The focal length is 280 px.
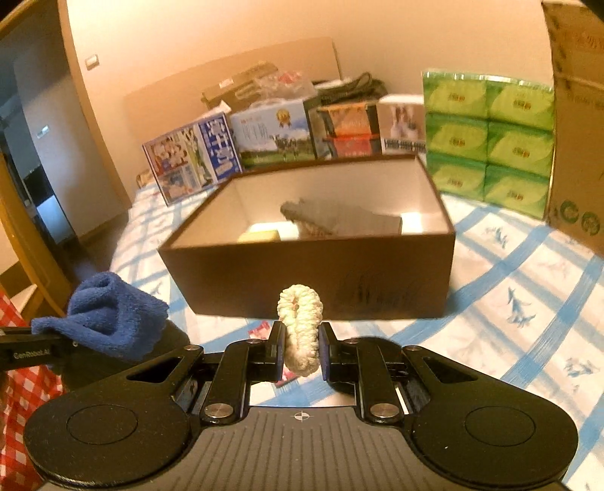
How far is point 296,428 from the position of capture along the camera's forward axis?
0.052 m

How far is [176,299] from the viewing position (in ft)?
1.426

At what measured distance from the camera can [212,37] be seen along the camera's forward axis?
1206mm

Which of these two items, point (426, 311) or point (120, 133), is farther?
point (120, 133)

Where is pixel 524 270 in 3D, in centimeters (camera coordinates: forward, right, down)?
(30.8, 31.4, 1.3)

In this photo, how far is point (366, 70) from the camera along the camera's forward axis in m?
1.338

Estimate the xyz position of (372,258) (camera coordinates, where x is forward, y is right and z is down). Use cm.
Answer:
(26.4, 6.6, -0.2)

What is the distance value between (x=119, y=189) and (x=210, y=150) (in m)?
1.064

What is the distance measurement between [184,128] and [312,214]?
0.613 meters

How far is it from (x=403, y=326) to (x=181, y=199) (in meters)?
0.788

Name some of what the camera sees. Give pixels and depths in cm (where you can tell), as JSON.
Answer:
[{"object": "cream scrunchie", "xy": [300, 325], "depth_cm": 13.6}, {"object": "towel", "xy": [108, 314], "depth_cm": 18.5}, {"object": "grey cloth", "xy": [340, 219], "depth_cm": 42.2}, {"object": "yellow sponge", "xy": [260, 235]}, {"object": "box", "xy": [340, 272], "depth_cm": 28.4}, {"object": "small red patterned packet", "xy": [260, 332]}]

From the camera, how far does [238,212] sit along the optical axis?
0.531m

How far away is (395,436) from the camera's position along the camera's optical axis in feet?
0.157

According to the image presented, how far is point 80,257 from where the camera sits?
2.183 m

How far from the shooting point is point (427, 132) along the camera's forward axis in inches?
19.01

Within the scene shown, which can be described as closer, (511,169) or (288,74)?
(511,169)

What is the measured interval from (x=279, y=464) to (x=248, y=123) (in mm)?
918

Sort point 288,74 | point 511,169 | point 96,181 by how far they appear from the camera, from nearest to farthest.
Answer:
point 511,169, point 288,74, point 96,181
